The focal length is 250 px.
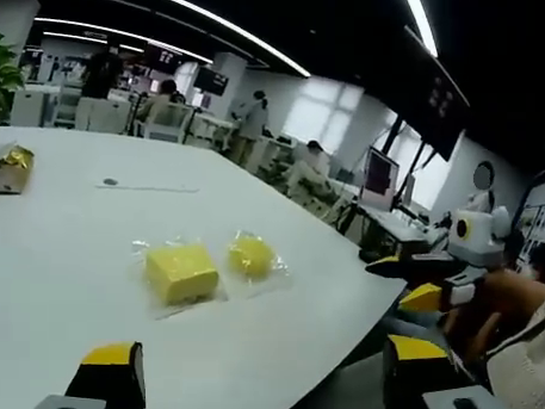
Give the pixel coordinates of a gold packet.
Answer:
(8,169)

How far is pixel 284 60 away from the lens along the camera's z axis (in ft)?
16.130

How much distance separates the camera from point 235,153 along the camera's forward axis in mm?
4122

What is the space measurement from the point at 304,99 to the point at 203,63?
2.908 meters

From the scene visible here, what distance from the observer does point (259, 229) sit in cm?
64.4

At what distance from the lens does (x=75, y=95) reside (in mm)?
2032

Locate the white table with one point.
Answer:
(8, 286)

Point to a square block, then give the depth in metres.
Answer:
(181, 272), 0.308 metres

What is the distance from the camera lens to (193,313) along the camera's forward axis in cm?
30.3

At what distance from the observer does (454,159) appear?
12.179ft

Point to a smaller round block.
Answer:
(251, 255)

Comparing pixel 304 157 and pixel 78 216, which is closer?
pixel 78 216

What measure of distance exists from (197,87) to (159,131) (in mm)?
1295

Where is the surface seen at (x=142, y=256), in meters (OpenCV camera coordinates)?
(-0.207, 0.080, 0.358)

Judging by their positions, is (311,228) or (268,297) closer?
(268,297)

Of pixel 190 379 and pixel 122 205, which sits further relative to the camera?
pixel 122 205

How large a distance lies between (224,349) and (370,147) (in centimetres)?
92.2

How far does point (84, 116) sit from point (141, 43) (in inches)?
152.73

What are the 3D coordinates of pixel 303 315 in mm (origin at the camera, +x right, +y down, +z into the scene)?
(53, 183, 390)

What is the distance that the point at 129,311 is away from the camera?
9.96 inches

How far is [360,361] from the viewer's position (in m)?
0.292
